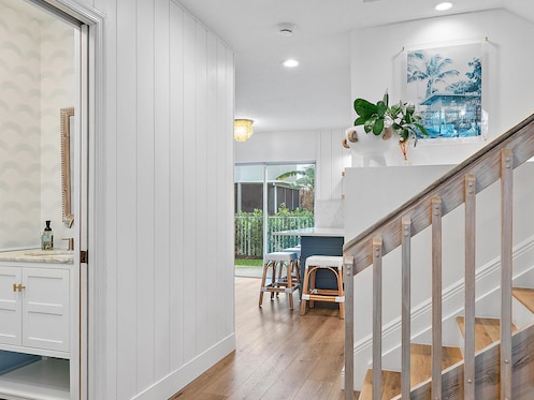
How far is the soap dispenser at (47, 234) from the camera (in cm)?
307.4
